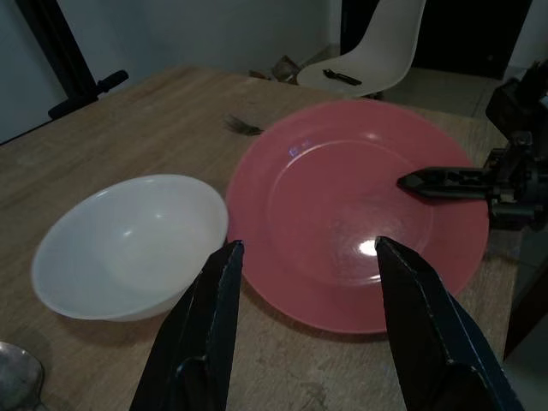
Q: How much distance separates the camera from the surface at 271,312?
A: 28.0 centimeters
Q: So how far away from us is the pink plate at 360,206 in this picture?
A: 32.8 centimeters
Q: Give the depth of the surface at 197,197 relative to the camera.
A: 34.3 centimeters
